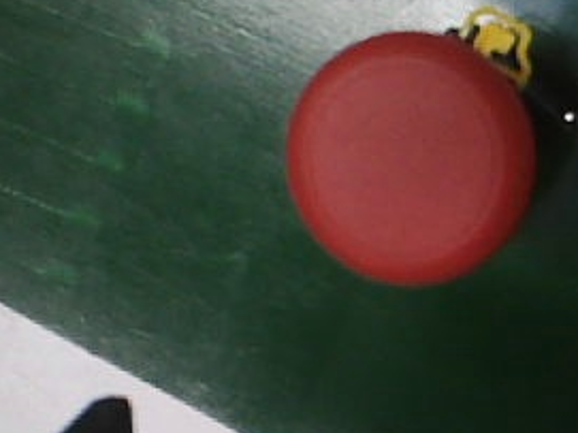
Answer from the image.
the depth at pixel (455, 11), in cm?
22.3 cm
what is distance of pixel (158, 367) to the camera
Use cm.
25.7 cm
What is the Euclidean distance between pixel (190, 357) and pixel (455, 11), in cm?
10.2 cm
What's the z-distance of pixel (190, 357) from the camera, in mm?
254 mm
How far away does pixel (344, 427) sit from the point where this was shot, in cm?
24.4 cm
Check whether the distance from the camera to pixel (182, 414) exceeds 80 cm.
Nope
